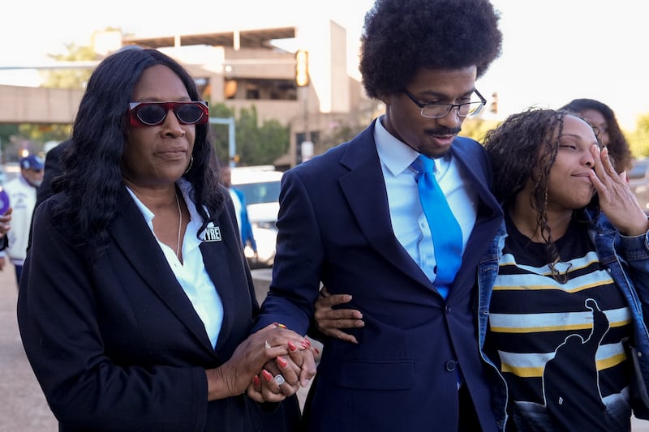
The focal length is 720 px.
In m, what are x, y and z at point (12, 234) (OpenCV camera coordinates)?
(-3.56, 0.21, 8.16)

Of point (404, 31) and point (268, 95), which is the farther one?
point (268, 95)

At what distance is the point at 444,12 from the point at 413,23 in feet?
0.42

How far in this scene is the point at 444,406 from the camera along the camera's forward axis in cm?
261

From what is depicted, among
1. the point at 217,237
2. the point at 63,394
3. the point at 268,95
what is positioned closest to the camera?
the point at 63,394

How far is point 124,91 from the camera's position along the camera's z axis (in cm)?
230

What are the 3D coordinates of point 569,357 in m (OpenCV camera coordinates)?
(0.90, 0.52, 2.63)

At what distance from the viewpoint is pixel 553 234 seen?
2.84 metres

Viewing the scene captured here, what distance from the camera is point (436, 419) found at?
260 centimetres

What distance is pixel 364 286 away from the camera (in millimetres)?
2672

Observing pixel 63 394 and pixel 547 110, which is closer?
pixel 63 394

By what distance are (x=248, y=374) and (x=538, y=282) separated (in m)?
1.14

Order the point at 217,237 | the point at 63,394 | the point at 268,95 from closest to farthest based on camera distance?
1. the point at 63,394
2. the point at 217,237
3. the point at 268,95

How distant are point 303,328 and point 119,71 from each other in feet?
3.66

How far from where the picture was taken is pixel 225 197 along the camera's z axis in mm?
2688

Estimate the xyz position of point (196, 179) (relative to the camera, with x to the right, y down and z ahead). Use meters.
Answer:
(-0.47, -0.13, 2.64)

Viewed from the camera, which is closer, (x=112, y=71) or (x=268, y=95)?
(x=112, y=71)

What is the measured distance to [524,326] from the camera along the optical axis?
2648 millimetres

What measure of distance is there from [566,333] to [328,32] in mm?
50727

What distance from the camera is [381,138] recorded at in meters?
2.86

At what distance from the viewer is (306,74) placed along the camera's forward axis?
58.8 ft

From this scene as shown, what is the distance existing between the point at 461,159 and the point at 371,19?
0.69 metres

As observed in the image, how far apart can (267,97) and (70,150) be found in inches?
2329
